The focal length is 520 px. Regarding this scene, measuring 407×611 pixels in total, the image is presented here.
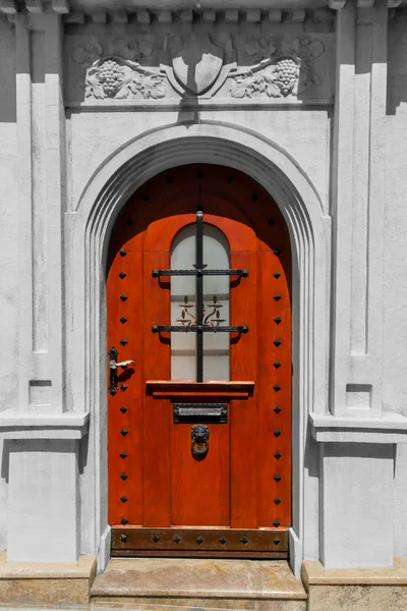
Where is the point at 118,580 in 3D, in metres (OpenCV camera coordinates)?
(-0.59, 1.90, 3.59)

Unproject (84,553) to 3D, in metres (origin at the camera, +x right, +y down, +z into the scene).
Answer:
(-0.84, 1.75, 3.67)

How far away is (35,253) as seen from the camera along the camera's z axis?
3.51 metres

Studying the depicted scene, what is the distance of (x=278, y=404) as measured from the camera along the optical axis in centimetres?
385

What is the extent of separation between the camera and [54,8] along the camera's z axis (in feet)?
10.9

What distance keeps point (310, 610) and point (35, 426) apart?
7.13ft

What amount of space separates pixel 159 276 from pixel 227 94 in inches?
52.9

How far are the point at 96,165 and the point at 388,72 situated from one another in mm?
2074

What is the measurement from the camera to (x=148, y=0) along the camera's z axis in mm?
3326

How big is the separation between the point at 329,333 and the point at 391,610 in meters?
1.85

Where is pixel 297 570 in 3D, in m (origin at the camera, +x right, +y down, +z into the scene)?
(0.66, 1.85, 3.63)

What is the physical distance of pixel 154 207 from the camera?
3.83 m

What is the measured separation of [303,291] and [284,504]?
1.61 m

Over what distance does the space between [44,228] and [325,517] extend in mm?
2718

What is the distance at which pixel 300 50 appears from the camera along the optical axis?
137 inches

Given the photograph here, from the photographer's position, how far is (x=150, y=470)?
3875 mm

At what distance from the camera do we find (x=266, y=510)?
389 cm

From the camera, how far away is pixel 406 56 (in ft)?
11.5
